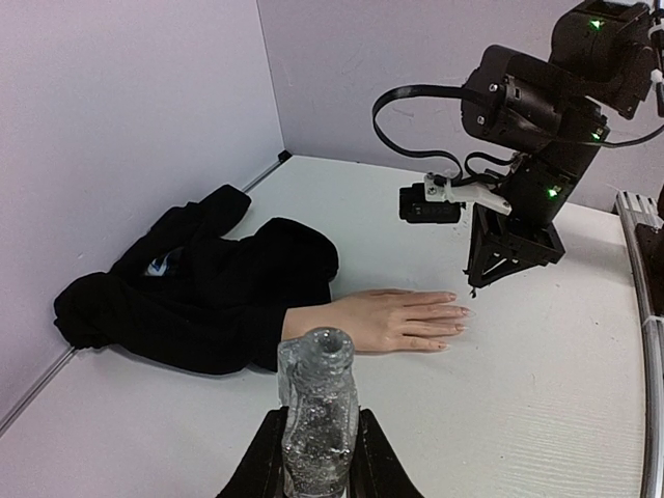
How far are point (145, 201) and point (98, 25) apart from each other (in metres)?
0.299

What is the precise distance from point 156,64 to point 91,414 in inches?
20.67

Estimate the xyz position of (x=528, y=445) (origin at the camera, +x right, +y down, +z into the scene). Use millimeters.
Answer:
(194, 192, 256)

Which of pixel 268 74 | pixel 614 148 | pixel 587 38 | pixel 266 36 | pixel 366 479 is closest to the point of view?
pixel 366 479

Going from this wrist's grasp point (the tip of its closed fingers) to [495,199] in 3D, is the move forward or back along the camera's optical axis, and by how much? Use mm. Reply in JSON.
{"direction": "forward", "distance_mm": 170}

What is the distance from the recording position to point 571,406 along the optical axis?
273 mm

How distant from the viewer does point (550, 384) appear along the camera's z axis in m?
0.299

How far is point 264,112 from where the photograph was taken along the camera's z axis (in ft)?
2.461

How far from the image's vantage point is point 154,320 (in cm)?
38.8

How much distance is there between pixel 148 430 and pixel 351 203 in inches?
18.37

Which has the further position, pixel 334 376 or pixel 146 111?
pixel 146 111

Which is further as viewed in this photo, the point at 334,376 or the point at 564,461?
the point at 564,461

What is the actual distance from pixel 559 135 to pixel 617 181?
0.452m

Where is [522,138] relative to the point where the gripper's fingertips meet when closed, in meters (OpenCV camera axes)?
(0.135, -0.122, 0.113)

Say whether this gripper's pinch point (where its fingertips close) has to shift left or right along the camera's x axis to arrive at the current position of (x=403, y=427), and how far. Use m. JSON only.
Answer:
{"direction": "right", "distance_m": 0.076}

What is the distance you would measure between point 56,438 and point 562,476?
56.3 centimetres

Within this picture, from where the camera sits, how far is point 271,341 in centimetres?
36.0

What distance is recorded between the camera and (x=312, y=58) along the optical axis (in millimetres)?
665

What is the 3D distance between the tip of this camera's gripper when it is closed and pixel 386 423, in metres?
0.254

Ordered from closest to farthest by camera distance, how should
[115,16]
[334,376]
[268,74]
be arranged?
[334,376]
[115,16]
[268,74]

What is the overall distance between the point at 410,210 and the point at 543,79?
153mm

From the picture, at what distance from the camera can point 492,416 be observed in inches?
11.40

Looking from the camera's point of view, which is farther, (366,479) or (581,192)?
(581,192)

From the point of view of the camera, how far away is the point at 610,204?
50.5 cm

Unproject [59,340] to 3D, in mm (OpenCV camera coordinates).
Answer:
(-408, 153, 429)

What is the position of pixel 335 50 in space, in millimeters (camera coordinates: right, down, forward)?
(25, -380, 632)

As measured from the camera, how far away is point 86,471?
0.912ft
